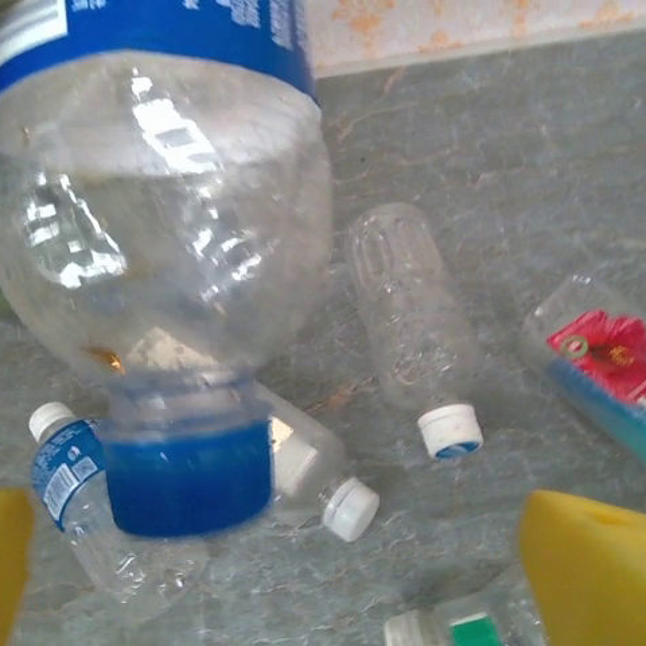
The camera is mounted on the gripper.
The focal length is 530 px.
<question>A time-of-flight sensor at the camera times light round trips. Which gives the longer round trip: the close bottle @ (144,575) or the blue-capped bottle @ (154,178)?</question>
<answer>the close bottle</answer>
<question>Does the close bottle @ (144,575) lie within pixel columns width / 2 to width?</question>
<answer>no</answer>
